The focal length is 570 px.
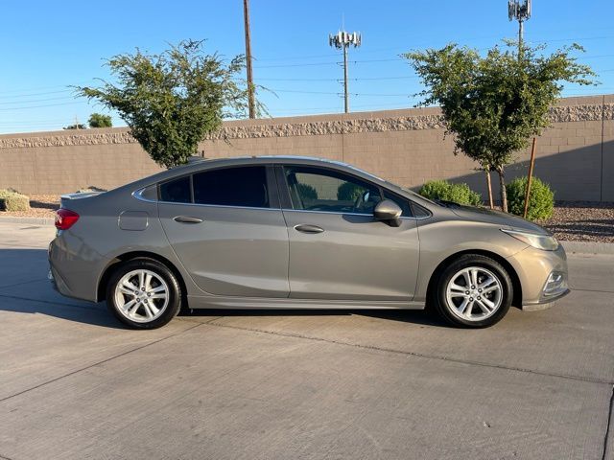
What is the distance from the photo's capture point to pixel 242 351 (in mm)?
4910

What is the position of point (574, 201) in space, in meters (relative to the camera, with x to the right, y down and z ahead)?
(7.58, -0.80, 16.05)

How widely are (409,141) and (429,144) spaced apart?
0.66 meters

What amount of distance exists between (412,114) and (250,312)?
13293mm

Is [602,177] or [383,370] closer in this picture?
[383,370]

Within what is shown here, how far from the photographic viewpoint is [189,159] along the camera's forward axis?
611 cm

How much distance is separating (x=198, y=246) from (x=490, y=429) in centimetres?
309

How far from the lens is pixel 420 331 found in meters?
5.39

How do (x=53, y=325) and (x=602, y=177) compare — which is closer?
(x=53, y=325)

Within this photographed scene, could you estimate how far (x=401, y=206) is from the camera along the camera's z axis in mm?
5387

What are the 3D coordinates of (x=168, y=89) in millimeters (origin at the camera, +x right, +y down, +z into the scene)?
(-3627, -3677, 14805)

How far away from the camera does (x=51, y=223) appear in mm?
16219

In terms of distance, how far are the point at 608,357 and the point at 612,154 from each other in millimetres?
12905

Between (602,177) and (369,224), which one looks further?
(602,177)

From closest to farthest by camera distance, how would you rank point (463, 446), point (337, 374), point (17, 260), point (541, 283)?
point (463, 446) < point (337, 374) < point (541, 283) < point (17, 260)

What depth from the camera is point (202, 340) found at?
17.1ft

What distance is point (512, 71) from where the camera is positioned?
1084 cm

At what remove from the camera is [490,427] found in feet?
11.4

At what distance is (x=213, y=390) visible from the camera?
4098 millimetres

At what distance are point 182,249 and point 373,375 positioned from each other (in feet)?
7.23

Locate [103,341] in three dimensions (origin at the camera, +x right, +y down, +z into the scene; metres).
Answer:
(-1.90, 1.04, 5.27)

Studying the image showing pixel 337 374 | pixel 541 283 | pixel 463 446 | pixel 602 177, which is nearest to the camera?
pixel 463 446

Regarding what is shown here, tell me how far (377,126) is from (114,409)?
627 inches
